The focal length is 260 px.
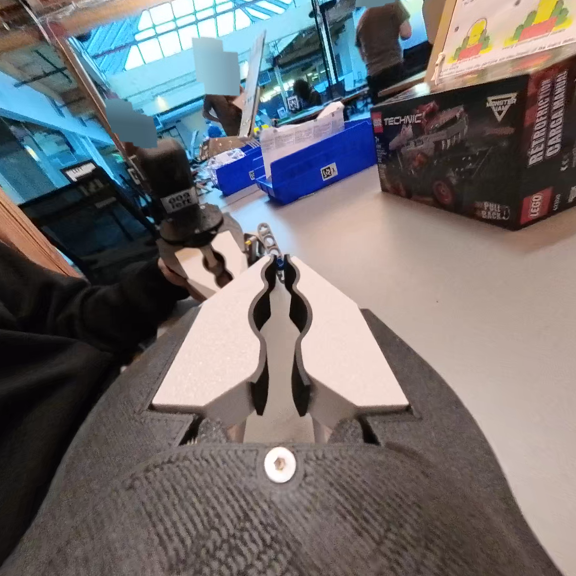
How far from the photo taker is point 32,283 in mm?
352

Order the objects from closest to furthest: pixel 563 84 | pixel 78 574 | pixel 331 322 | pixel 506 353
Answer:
pixel 78 574
pixel 331 322
pixel 506 353
pixel 563 84

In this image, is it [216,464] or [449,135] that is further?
[449,135]

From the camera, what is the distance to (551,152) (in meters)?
0.243

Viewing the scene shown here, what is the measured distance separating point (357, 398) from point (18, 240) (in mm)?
994

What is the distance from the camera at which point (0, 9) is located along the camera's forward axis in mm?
3263

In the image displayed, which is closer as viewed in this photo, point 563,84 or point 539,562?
point 539,562

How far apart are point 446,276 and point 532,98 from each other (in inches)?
6.19

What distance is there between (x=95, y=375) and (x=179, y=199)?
0.768 feet

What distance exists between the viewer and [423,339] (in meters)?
0.214

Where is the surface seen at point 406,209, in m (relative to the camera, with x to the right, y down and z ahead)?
(0.181, -0.121, 0.405)

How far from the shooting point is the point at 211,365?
0.240 feet

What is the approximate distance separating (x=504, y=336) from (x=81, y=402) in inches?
15.59

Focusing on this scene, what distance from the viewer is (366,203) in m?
0.477

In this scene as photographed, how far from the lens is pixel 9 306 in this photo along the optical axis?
323 mm

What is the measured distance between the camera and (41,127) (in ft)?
15.431

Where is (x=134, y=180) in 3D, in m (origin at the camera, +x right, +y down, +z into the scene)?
(-2.280, -1.606, 3.816)

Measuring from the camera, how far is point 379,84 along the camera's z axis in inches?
89.51

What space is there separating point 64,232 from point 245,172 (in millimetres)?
895

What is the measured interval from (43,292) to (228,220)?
292 mm

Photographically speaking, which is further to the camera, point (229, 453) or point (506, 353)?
point (506, 353)

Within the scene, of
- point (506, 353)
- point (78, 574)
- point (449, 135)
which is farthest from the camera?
point (449, 135)

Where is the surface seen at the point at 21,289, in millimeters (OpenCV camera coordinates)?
(-354, 1, 342)
